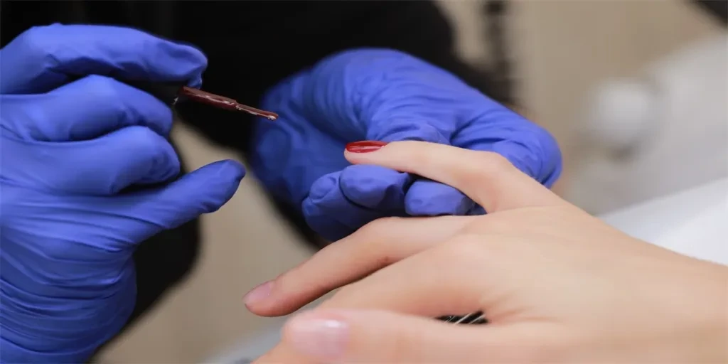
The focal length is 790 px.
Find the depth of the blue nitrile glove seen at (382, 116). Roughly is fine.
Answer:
Approximately 0.27 m
